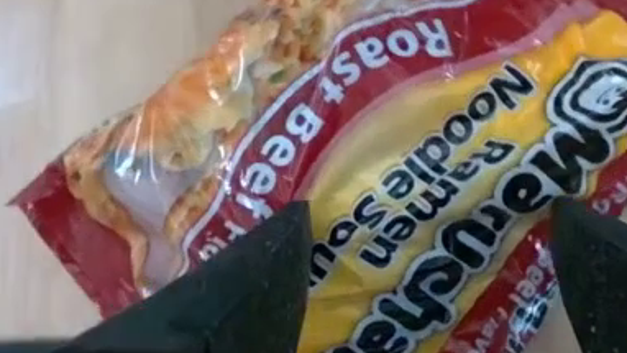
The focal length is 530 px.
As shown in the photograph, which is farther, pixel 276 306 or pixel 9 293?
pixel 9 293

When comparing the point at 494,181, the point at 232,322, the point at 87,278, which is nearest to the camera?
the point at 232,322

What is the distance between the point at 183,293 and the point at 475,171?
58 mm

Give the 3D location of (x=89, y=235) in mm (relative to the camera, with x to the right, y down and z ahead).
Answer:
(-49, 13, 126)

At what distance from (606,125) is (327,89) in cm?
5.6

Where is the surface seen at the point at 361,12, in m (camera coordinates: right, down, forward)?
(0.010, -0.035, 0.112)

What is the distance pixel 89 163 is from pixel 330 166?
0.056 m

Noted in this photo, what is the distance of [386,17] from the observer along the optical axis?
0.361ft

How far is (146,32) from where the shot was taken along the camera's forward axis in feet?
0.563

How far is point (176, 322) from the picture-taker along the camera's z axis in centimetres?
6.5

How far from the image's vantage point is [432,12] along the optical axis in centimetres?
10.9

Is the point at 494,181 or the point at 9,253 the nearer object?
the point at 494,181

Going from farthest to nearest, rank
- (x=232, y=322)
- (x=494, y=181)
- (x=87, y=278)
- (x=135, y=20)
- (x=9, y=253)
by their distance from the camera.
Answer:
(x=135, y=20)
(x=9, y=253)
(x=87, y=278)
(x=494, y=181)
(x=232, y=322)

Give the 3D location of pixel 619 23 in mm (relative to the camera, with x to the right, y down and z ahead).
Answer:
(65, -32, 105)

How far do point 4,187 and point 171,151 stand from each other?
0.070 meters

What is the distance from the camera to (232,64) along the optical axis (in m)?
0.119

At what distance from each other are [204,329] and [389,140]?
0.178ft

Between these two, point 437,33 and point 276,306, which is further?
point 437,33

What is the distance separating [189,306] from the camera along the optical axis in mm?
69

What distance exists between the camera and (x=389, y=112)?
0.104 m

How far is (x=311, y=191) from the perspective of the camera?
0.105m

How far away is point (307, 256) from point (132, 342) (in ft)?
0.153

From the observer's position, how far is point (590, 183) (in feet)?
0.329
